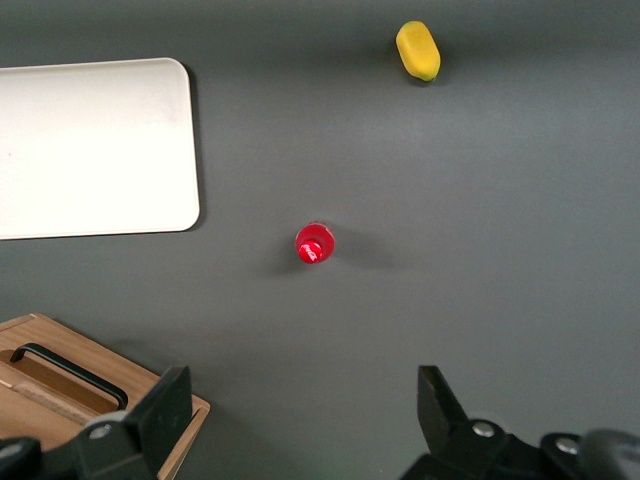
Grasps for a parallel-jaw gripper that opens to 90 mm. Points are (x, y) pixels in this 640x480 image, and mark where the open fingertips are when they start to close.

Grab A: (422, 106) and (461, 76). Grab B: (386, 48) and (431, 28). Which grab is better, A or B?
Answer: B

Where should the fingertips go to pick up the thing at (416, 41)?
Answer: [[396, 76], [432, 30]]

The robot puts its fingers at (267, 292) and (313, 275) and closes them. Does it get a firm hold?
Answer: No

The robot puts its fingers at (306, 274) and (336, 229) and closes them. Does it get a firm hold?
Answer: Yes

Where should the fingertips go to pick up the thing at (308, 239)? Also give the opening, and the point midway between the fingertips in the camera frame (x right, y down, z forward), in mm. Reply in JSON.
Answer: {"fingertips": [[290, 236], [337, 254]], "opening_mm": 62, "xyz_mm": [-13, 6, 476]}

